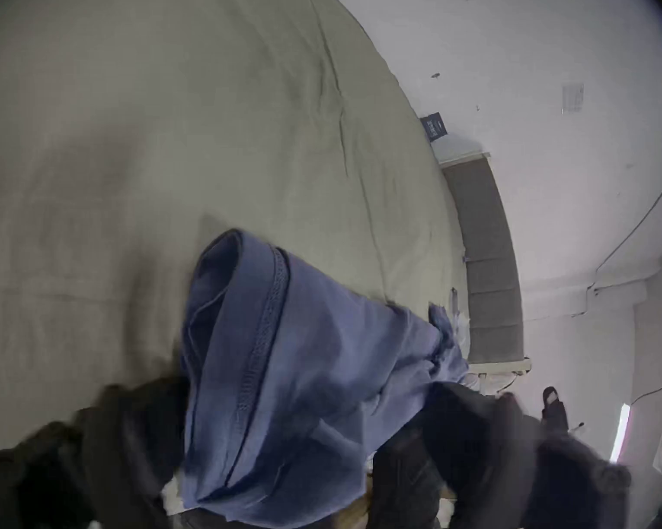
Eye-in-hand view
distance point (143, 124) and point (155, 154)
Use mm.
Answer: 18 mm
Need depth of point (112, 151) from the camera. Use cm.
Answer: 6.7 cm
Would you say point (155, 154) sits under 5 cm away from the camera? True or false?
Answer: False
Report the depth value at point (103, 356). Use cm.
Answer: 5.8 cm
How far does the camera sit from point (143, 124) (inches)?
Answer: 3.1 in
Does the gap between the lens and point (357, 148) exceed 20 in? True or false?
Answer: False
